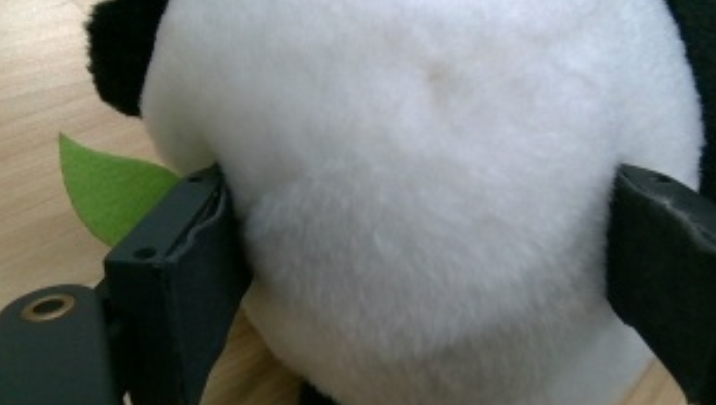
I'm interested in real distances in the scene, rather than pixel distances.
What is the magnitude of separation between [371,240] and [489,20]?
45mm

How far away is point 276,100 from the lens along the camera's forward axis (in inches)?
3.64

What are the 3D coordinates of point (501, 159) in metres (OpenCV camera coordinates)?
(0.024, -0.007, 0.087)

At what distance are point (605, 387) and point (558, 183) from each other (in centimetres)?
5.0

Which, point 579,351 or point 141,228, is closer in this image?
point 141,228

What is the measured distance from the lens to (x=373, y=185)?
0.089 m

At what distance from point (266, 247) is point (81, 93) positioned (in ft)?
0.425

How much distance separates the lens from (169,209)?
80 millimetres

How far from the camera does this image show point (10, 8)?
0.193m

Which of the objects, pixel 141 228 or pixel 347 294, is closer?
pixel 141 228

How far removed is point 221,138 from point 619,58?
0.078 meters

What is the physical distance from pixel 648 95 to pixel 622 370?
0.058 metres

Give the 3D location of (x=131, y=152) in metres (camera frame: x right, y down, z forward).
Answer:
(-0.075, -0.017, 0.171)

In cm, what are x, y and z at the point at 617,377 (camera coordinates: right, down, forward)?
(5.6, 3.8, 11.0)

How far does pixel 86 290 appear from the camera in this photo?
0.072m

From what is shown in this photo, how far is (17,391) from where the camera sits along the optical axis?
53 mm

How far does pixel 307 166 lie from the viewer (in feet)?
0.305

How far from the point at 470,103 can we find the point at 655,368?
0.467 ft

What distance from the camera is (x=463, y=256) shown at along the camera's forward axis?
88mm

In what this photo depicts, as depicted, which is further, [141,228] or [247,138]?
[247,138]

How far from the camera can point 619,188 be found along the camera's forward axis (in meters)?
0.082
